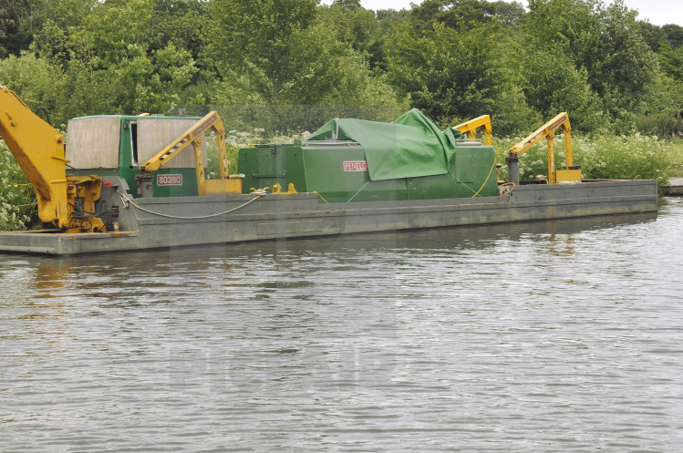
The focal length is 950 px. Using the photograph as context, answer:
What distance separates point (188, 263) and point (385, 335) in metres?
8.14

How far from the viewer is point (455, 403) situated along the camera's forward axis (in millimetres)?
8555

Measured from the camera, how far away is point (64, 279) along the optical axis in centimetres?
1664

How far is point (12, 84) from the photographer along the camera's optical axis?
1556 inches

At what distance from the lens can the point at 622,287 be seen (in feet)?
51.0

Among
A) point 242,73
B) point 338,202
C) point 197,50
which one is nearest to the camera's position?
point 338,202

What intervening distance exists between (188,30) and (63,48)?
973 cm

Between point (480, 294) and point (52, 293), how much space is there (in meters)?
6.70

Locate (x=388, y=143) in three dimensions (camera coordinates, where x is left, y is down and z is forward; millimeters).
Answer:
(-1282, -2257, 26016)

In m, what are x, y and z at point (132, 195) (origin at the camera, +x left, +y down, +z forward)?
(4.73, -0.70, 21.40)

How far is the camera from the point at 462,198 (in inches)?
1099

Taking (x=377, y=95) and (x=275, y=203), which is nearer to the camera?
(x=275, y=203)

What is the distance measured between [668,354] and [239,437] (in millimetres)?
5303

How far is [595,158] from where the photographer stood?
38884 millimetres

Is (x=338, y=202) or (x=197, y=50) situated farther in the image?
(x=197, y=50)

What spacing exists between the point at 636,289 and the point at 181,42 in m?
55.5

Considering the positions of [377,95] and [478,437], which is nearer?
[478,437]

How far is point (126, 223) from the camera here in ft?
67.9

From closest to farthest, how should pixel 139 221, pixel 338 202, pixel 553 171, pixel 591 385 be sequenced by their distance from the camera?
pixel 591 385
pixel 139 221
pixel 338 202
pixel 553 171

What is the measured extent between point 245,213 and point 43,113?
16.5m

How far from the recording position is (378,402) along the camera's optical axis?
8577mm

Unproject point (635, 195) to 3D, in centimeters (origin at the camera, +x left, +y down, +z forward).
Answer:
(-991, -106, 3293)

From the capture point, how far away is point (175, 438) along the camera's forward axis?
7485 mm
